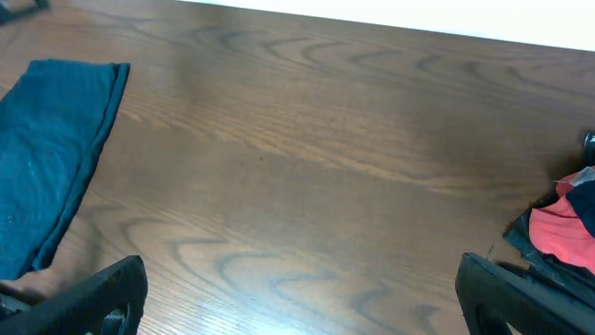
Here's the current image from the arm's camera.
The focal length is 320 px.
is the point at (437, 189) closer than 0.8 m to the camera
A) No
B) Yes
B)
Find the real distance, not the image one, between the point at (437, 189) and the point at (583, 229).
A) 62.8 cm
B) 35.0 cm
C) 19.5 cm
C)
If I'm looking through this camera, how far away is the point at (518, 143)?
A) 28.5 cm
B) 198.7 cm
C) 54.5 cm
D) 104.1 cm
C)
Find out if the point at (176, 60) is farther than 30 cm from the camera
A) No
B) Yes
B)
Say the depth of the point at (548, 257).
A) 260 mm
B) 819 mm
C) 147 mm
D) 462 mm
D)
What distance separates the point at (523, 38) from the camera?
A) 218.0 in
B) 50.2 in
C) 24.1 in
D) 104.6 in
C)
